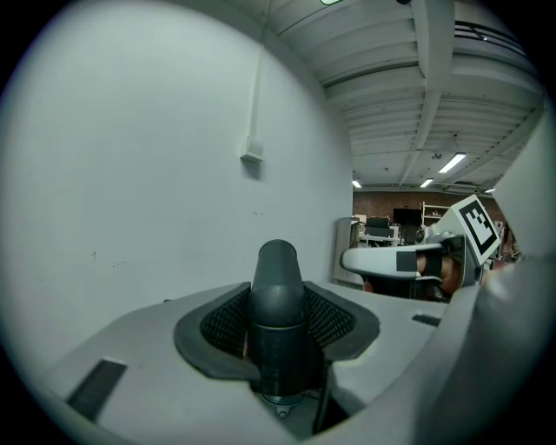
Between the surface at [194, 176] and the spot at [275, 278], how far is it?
Roughly 0.415 metres
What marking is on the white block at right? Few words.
A black and white square marker
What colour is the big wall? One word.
White
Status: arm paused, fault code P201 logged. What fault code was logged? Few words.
P201
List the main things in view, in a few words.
Gripper, dark cylindrical object, wall, table, robot arm, ceiling lights
